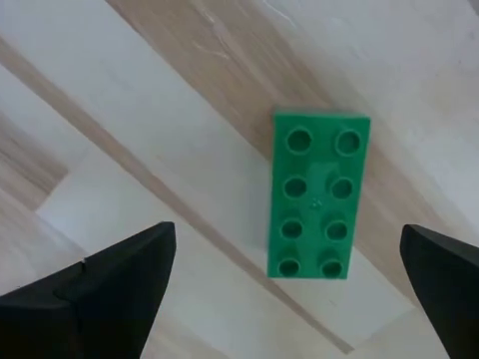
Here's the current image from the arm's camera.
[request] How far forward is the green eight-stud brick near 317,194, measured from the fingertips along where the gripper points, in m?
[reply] 0.008 m.
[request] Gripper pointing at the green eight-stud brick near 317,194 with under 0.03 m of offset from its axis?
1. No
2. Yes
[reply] 2
